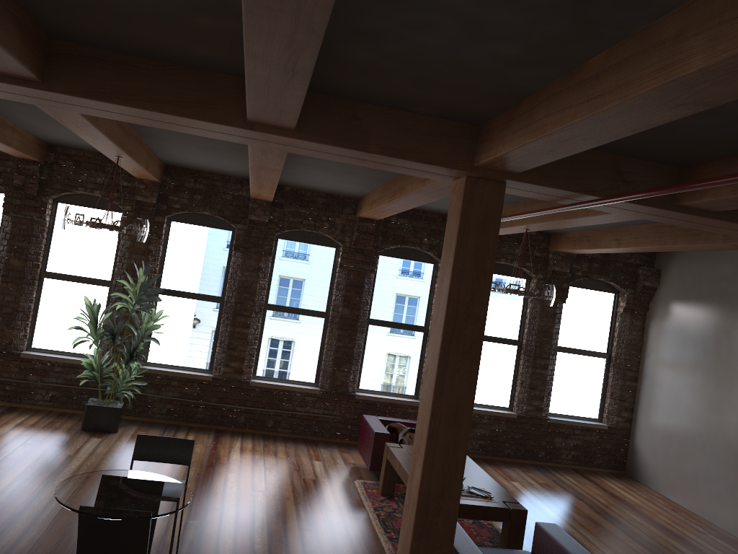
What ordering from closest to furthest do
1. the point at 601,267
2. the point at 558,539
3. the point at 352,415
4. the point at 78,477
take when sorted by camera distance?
the point at 78,477 → the point at 558,539 → the point at 352,415 → the point at 601,267

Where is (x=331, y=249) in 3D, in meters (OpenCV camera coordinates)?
(-0.54, 0.03, 9.12)

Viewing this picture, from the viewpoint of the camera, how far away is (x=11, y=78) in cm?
367

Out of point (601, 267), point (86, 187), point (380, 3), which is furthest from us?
point (601, 267)

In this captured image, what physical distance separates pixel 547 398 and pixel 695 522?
2441 millimetres

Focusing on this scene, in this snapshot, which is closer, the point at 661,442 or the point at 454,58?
the point at 454,58

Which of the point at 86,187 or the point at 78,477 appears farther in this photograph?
the point at 86,187

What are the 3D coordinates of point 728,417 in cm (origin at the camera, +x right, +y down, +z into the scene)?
(441, 208, 782)

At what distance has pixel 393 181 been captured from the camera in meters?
6.67

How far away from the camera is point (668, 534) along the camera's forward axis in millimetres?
7127

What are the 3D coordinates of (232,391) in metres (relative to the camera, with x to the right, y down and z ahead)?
(-1.85, 1.94, 8.63)

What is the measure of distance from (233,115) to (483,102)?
150 centimetres

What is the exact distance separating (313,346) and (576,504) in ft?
12.9

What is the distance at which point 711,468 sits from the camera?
7967 millimetres

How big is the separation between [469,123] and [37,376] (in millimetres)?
6829

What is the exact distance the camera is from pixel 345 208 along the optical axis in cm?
892

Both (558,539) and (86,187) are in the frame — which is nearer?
(558,539)

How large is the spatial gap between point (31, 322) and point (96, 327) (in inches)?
45.4

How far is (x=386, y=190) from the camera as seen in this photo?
699cm

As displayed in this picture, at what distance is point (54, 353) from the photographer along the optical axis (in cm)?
839

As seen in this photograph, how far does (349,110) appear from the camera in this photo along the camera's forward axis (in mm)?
4019

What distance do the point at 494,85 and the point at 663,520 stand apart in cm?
660

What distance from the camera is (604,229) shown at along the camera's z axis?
8.03 meters
